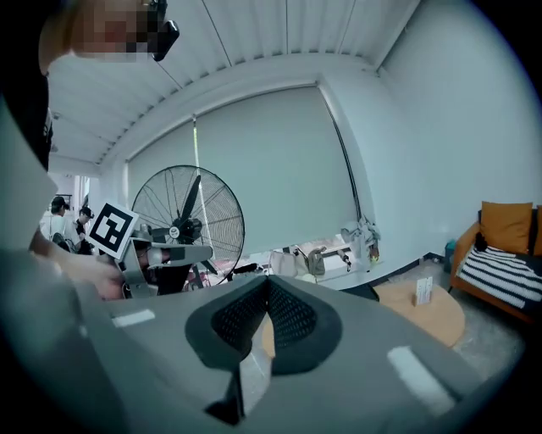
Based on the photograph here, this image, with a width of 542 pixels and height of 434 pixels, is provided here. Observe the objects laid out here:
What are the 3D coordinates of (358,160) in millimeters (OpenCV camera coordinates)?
(882, -510, 1060)

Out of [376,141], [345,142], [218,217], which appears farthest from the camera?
[345,142]

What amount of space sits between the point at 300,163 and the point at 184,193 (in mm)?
1115

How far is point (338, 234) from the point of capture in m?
1.283

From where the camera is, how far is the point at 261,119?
1304 mm

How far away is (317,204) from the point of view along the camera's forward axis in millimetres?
1292

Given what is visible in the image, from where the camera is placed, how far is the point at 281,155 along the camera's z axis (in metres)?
1.303

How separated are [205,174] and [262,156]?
814 millimetres

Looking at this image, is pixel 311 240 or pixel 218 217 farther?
pixel 311 240

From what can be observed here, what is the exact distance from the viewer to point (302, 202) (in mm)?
1305

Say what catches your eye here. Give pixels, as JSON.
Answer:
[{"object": "table", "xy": [432, 314]}]

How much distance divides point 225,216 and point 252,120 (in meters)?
1.258

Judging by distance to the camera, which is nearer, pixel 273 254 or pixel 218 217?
pixel 218 217

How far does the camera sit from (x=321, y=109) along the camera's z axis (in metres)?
1.232

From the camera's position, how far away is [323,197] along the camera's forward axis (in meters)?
1.283

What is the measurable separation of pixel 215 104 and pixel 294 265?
2103 mm

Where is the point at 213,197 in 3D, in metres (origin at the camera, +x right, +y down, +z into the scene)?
(-0.318, -0.088, 0.702)

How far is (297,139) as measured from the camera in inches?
50.35
